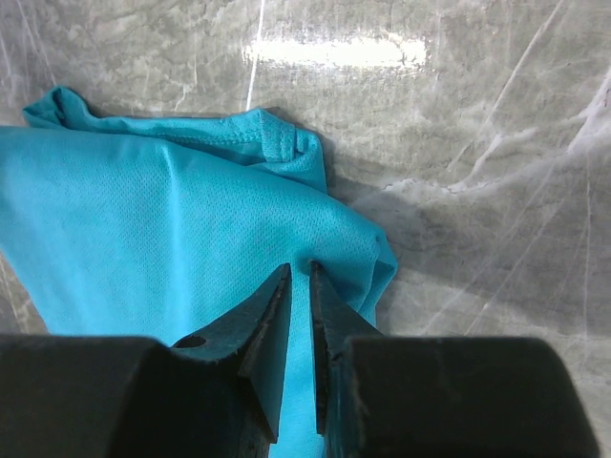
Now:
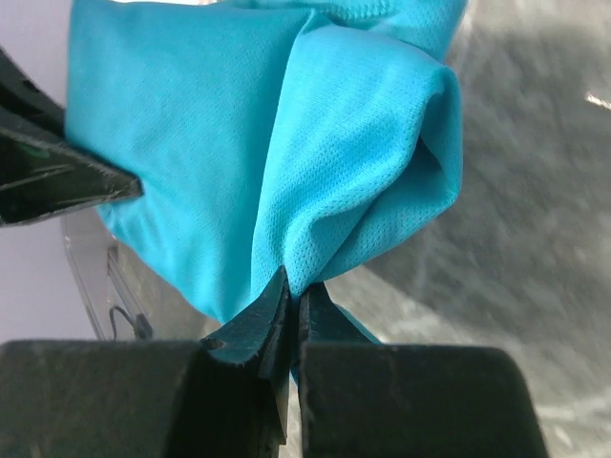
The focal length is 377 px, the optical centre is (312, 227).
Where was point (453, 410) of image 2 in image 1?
on the gripper
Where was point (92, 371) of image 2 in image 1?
on the gripper
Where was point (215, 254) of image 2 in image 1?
out of view
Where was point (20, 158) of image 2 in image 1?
out of view
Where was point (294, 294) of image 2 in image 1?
on the gripper
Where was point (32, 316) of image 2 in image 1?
out of view
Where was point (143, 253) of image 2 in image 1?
out of view
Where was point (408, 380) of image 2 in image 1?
on the gripper
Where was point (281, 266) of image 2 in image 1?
moved
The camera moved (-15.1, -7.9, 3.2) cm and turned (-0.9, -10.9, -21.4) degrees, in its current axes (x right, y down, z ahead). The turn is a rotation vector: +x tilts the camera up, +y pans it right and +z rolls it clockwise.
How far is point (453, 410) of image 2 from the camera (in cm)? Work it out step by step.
In image 1: it moves with the camera, so can't triangulate
Depth by eye ≈ 3.0 cm
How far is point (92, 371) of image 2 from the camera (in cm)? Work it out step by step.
In image 1: it moves with the camera, so can't triangulate
Depth by eye ≈ 3.2 cm
